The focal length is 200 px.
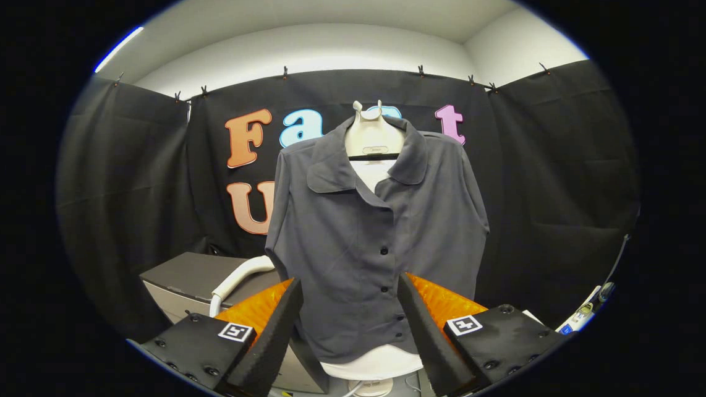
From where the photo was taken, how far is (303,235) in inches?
14.48

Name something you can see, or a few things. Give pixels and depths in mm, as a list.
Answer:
- shirt (373, 239): 369 mm
- white hose (237, 279): 423 mm

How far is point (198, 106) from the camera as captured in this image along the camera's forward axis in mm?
833

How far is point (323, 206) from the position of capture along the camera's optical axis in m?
0.372

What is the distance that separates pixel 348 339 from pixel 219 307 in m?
0.314

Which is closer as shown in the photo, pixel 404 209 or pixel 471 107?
pixel 404 209

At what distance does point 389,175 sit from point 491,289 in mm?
1362

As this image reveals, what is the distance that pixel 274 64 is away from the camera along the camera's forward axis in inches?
35.93

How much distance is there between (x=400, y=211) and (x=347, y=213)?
10.0 centimetres

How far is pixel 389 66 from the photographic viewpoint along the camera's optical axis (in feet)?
3.283

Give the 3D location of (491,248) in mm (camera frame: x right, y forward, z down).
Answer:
(913, 1038, 389)

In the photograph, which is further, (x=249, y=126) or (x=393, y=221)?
(x=249, y=126)

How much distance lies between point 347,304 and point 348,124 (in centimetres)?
43.8

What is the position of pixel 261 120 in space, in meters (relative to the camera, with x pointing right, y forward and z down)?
(-0.497, 0.918, -0.484)

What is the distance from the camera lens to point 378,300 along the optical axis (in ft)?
1.201

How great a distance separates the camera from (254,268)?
500mm

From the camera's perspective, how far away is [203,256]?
59.1cm
